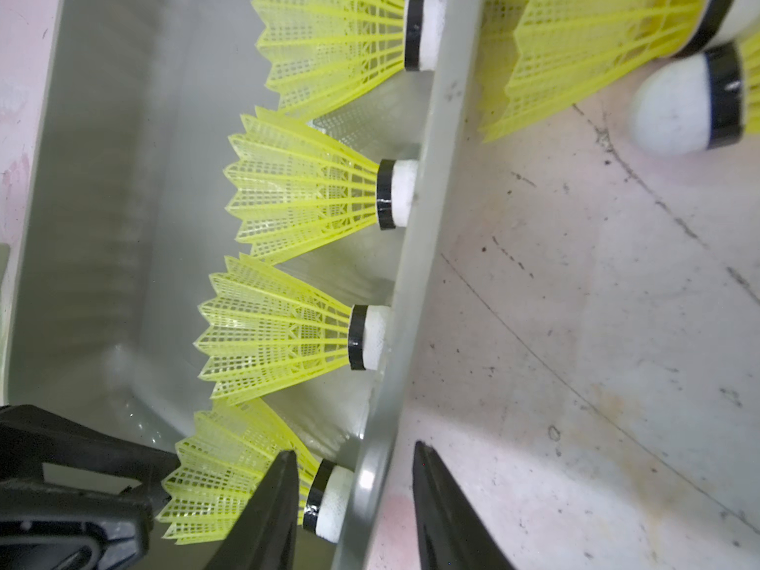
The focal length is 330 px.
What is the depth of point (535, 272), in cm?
12.8
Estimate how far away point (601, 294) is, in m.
0.12
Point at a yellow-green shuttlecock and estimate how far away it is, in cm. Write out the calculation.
Pixel: (315, 192)
Opposite edges: (225, 171), (387, 228)
Span in the image = √((387 − 225)² + (228 − 171)²) = 172 px
Actual span ≈ 6.6 cm
Distance = focal length × actual span / span in the image = 330 × 6.6 / 172 = 12.7 cm
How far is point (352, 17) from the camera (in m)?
0.13
